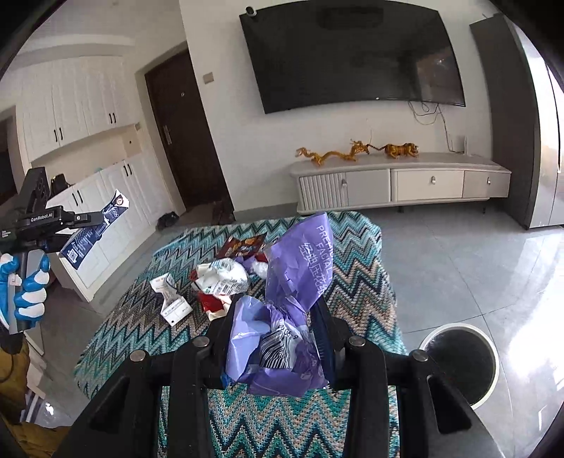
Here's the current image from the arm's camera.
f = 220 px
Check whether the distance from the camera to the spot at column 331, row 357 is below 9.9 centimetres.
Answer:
yes
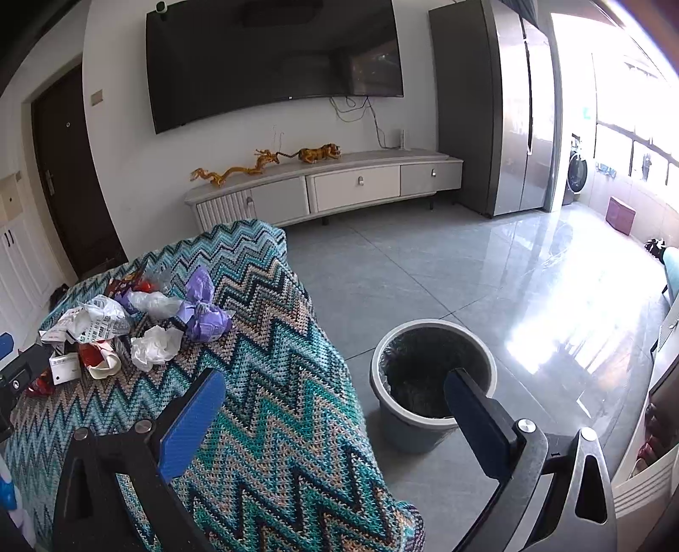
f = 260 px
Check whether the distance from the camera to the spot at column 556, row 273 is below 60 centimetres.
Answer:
no
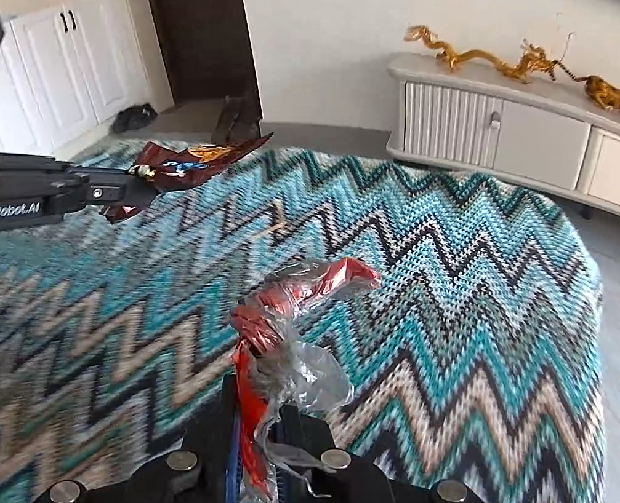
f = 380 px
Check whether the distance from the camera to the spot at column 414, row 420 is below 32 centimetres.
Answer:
yes
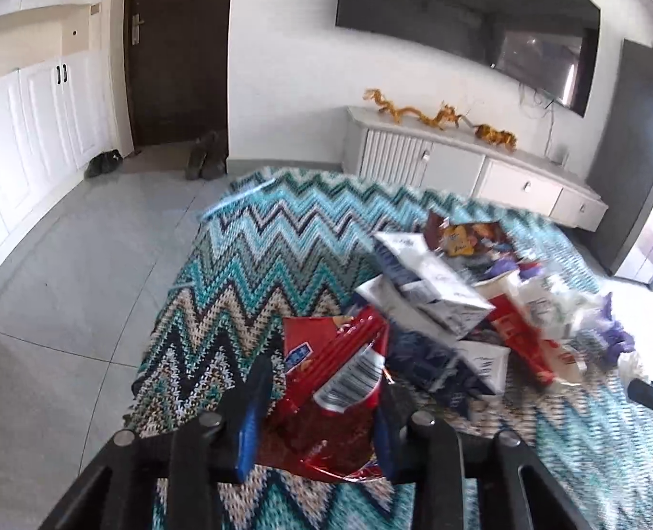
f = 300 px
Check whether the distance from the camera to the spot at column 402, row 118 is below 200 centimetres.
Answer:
yes
